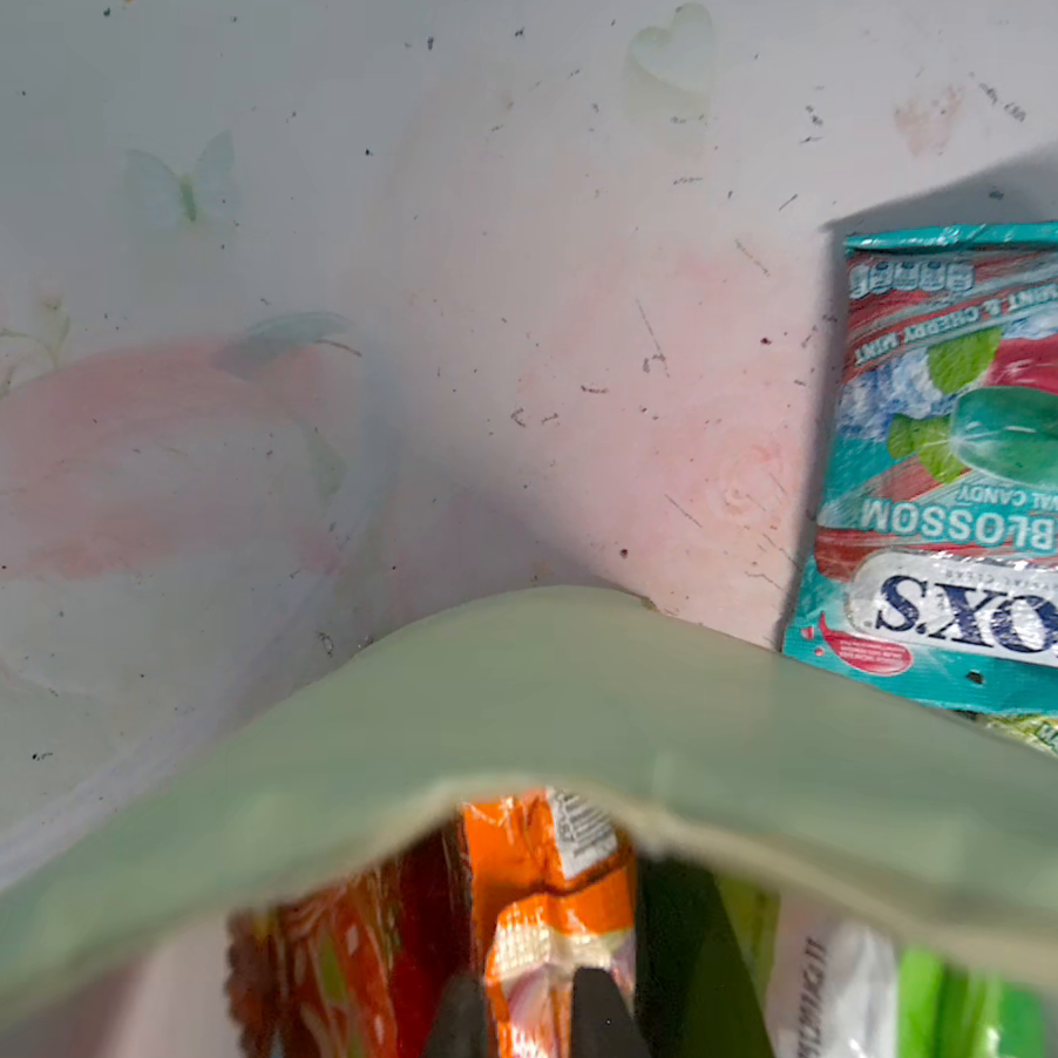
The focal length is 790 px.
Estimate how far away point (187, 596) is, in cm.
29.2
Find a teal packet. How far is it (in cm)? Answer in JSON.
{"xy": [1011, 580], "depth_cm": 26.1}
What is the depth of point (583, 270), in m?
0.30
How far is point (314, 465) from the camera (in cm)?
29.4
